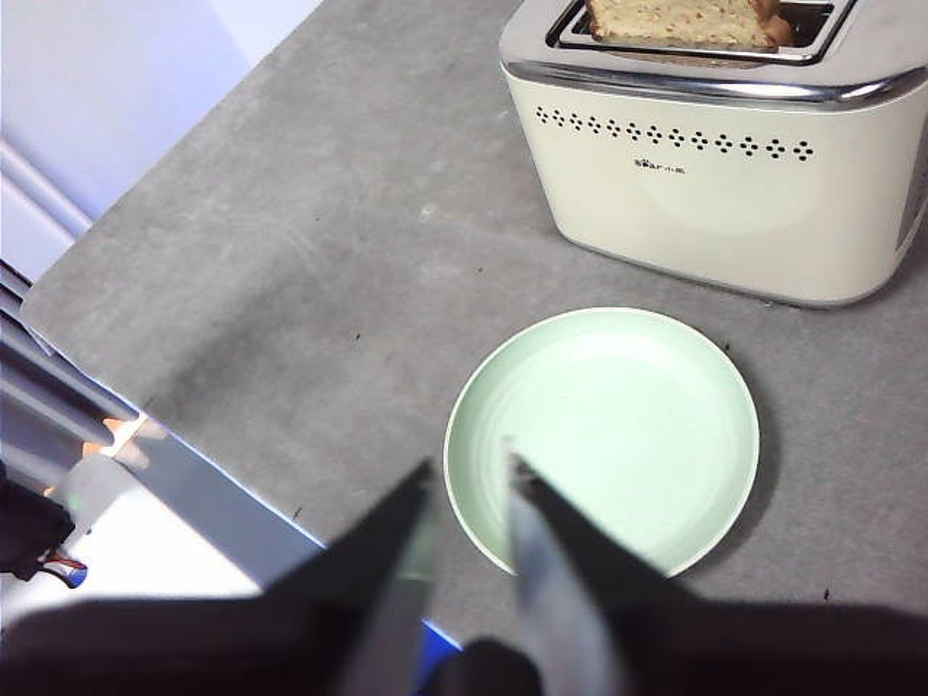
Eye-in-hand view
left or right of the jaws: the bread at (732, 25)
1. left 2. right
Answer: 2. right
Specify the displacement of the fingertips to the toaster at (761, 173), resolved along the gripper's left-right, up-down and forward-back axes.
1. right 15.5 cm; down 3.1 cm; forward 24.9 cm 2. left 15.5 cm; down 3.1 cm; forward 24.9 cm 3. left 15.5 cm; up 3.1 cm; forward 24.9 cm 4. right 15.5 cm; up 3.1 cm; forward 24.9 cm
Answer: 4. right 15.5 cm; up 3.1 cm; forward 24.9 cm
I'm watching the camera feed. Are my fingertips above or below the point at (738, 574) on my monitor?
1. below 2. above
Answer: 2. above
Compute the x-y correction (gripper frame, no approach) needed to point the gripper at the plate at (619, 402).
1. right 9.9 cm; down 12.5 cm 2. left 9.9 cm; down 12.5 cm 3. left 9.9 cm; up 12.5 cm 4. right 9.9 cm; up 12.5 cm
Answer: 1. right 9.9 cm; down 12.5 cm
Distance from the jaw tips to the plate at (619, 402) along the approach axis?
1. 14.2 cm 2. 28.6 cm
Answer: 2. 28.6 cm
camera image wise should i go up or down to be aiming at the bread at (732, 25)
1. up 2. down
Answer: 1. up
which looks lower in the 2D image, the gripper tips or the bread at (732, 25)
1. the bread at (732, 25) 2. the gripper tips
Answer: 2. the gripper tips
